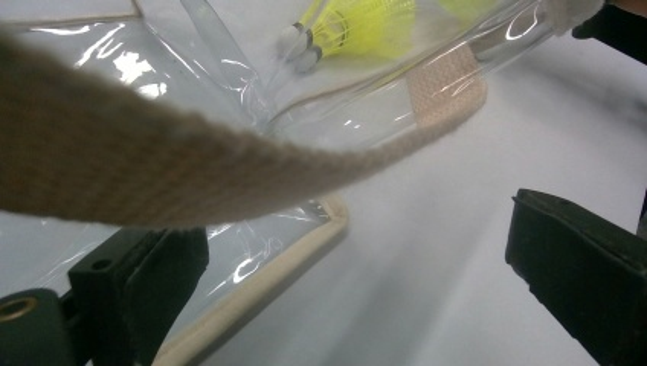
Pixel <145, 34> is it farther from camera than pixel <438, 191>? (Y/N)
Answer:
Y
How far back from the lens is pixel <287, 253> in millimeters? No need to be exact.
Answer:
roughly 150 millimetres
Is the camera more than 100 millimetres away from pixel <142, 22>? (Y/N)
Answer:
Y
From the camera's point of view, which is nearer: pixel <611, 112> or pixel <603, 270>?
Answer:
pixel <603, 270>
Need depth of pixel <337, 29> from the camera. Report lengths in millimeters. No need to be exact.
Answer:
roughly 266 millimetres
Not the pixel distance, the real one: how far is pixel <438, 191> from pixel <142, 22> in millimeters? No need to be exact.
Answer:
roughly 256 millimetres
